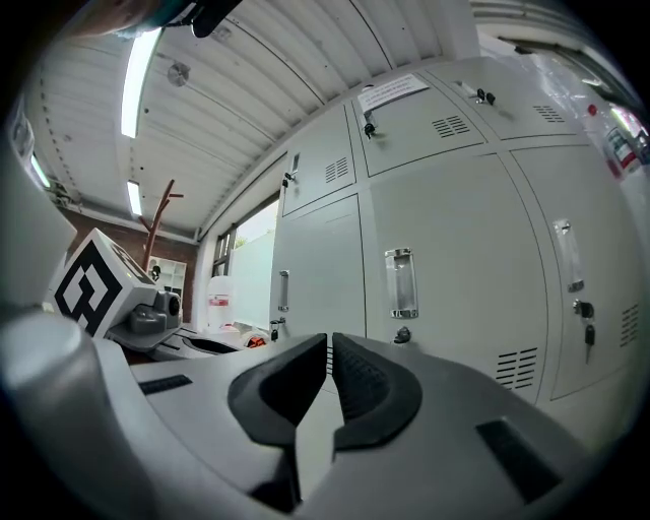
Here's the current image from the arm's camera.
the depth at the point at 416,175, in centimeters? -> 24.4 centimeters
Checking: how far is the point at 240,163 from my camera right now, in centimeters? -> 176.7 centimeters
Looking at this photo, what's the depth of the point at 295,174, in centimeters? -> 48.9 centimeters
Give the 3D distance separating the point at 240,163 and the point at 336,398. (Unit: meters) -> 2.538 meters
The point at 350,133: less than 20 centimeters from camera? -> no
